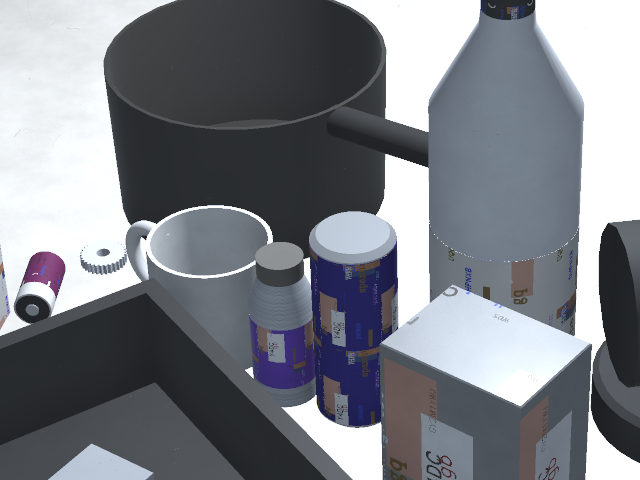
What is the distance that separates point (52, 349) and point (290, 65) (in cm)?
38.1

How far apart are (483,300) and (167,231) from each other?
0.298 m

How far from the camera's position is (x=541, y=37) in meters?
1.144

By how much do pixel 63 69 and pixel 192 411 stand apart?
0.475 meters

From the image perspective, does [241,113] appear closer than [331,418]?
No

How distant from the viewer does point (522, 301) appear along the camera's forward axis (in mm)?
1201

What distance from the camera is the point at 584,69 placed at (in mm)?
1663

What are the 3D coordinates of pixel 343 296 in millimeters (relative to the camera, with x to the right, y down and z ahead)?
(14, 34, 1247)

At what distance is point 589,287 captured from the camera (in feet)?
4.667

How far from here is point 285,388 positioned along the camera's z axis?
1.320 m

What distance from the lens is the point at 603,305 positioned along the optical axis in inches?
50.87

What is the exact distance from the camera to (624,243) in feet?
4.004

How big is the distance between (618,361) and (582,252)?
0.201 m

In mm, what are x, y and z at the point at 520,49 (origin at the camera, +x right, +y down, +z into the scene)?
(109, -104, 1135)

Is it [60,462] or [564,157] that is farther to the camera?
[60,462]

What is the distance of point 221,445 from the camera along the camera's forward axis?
128.3 centimetres

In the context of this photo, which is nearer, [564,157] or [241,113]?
[564,157]
